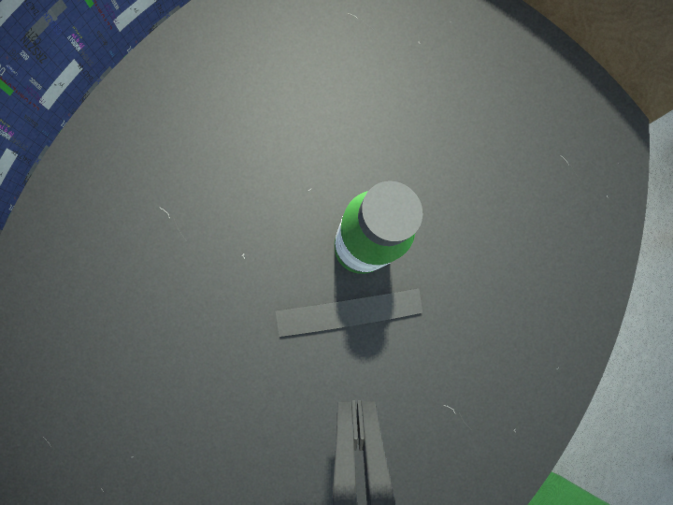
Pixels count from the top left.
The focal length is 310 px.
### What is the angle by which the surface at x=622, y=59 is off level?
90 degrees.

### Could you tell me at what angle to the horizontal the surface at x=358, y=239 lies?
67 degrees.

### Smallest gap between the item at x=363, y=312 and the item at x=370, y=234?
1.8 cm.

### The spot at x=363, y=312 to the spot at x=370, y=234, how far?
9.8 cm.

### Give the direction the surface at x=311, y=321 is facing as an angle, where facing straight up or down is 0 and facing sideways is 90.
0 degrees.

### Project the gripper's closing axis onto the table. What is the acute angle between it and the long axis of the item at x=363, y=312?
10 degrees.

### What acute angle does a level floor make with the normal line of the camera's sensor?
80 degrees.

